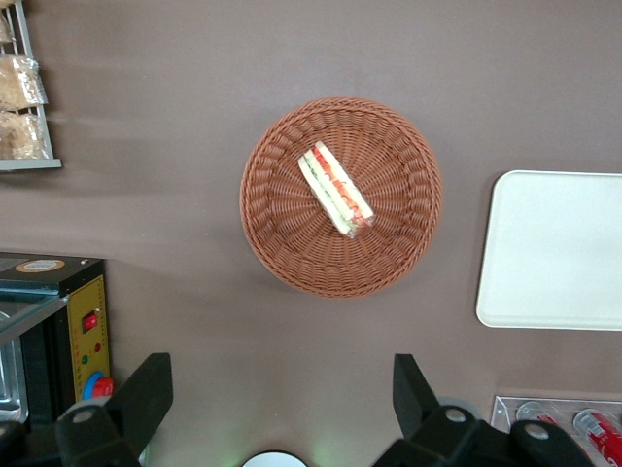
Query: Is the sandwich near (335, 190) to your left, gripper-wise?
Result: no
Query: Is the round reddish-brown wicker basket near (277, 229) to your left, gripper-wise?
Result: yes
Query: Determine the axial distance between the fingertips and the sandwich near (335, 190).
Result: approximately 13.8 inches
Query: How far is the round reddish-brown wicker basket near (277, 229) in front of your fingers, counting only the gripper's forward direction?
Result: approximately 17.4 inches
